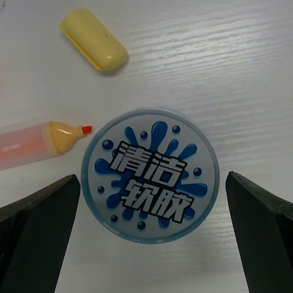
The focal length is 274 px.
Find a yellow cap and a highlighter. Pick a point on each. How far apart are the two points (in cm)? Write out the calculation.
Yellow cap: at (94, 39), depth ≈ 16.4 cm
Highlighter: at (14, 146), depth ≈ 18.2 cm
Difference across the image ≈ 8.7 cm
Depth difference = 18.2 − 16.4 = 1.8 cm
Straight-line distance = √(difference across the image² + depth difference²) = √(8.7² + 1.8²) = 8.9 cm
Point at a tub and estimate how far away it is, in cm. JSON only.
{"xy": [150, 172], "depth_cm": 12.6}
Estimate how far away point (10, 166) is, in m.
0.193
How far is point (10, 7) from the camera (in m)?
0.178
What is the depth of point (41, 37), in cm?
18.1
